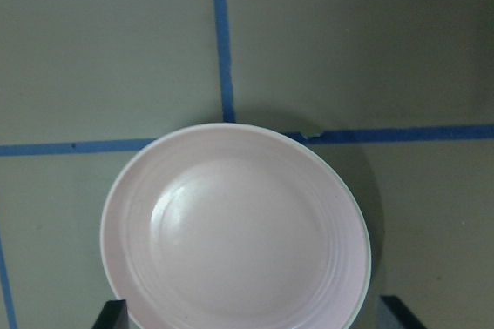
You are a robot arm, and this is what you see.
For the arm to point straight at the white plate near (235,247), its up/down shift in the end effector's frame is 3cm down.
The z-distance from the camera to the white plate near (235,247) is 33cm.
